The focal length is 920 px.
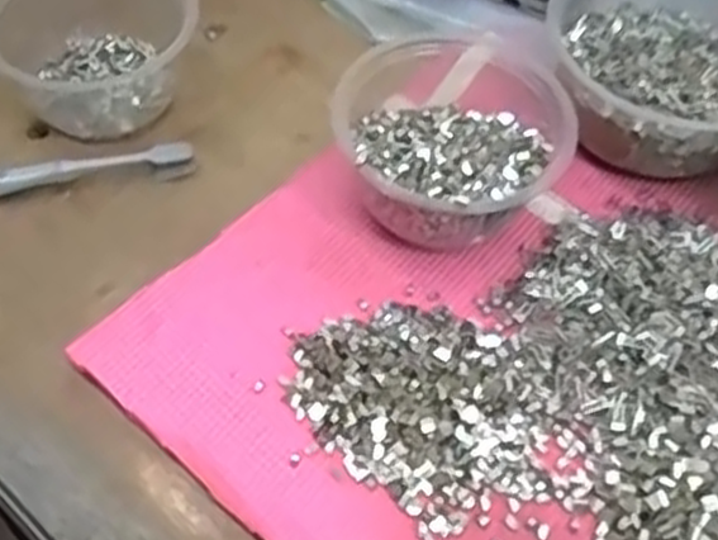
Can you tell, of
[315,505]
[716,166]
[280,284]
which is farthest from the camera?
[716,166]

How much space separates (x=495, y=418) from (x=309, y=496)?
0.088 meters

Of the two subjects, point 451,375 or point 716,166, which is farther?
point 716,166

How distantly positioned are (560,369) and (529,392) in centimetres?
2.1

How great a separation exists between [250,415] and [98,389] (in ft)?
0.238

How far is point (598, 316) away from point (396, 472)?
12.8 cm

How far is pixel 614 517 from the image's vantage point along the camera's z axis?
39.0 cm

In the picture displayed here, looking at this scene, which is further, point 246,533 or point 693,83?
point 693,83

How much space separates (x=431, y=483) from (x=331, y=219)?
15.0 centimetres

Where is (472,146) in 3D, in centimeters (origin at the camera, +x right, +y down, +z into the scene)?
(5.6, -6.0, 44.9)

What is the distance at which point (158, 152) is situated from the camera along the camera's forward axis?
50.0 centimetres

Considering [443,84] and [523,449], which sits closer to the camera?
[523,449]

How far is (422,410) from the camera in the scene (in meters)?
0.405

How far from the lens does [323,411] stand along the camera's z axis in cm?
41.2

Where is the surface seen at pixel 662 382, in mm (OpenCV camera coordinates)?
(138, 51, 420)

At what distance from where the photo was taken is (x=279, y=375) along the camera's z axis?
0.424 metres

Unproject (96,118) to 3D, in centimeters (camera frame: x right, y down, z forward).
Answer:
(-14.6, -8.4, 51.0)

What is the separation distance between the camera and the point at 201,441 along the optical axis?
0.407 meters

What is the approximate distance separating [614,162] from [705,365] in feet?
0.405

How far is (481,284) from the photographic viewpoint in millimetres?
462

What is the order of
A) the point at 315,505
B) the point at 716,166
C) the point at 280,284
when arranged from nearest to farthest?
1. the point at 315,505
2. the point at 280,284
3. the point at 716,166

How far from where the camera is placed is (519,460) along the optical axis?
401mm

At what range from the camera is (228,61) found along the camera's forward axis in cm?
55.4
